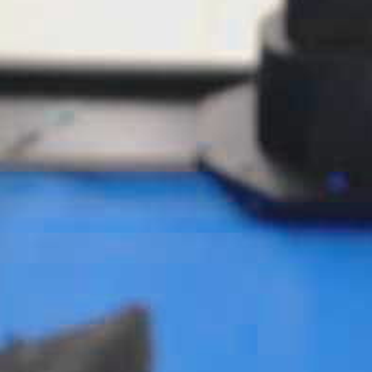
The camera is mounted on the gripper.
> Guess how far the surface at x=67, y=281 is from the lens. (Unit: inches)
I'd estimate 27.9 in.
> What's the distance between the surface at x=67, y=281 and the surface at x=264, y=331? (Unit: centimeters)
Looks like 12.4 cm.
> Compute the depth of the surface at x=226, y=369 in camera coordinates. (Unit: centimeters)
Roughly 62.7 cm.
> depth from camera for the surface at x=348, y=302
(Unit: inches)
Around 26.5 in.
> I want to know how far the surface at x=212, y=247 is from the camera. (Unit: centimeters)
Roughly 73.2 cm.
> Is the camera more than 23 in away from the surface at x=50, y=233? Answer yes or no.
yes
